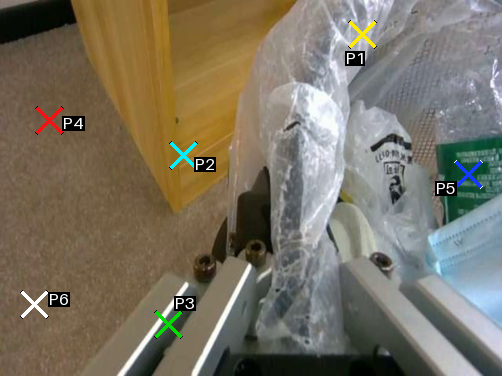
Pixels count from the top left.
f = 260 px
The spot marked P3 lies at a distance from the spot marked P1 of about 12.2 cm.
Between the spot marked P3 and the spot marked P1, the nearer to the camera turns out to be the spot marked P3.
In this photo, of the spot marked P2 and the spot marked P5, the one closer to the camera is the spot marked P5.
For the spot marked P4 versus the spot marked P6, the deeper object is the spot marked P4.
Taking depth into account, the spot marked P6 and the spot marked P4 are 28.6 cm apart.
